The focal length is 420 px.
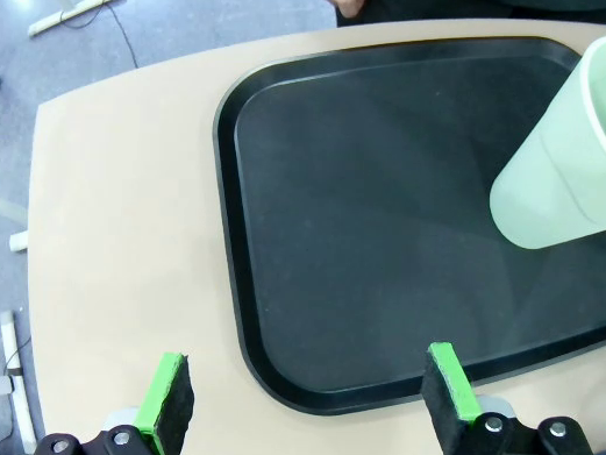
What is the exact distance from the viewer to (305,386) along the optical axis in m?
0.274

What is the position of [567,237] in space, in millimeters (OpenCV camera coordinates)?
(164, 5, 226)

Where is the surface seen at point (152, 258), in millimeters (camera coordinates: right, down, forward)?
(-114, 23, 305)

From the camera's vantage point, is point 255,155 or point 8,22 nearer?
point 255,155

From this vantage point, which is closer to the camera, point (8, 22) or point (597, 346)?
point (597, 346)

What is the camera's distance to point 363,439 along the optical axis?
26.7 cm

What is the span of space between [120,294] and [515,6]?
470 mm

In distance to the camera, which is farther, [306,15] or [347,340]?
[306,15]

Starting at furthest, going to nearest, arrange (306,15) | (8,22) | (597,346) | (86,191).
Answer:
(8,22)
(306,15)
(86,191)
(597,346)

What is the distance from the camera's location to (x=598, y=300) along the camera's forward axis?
27.0 centimetres

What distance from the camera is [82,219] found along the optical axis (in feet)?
1.039

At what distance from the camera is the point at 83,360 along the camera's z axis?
29.2 cm

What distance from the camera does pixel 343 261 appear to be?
29.1 centimetres

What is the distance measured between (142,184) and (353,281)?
180 mm

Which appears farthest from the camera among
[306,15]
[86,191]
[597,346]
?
[306,15]

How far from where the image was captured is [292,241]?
0.297m

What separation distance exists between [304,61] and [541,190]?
0.206 metres

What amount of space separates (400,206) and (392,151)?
4.3 cm

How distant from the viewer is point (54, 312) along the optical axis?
0.989ft

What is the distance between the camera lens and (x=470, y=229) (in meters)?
0.290

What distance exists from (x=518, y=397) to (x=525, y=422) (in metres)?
0.021

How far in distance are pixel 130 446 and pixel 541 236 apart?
0.842 ft

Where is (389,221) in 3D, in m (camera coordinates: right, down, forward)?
(0.061, -0.004, 0.295)
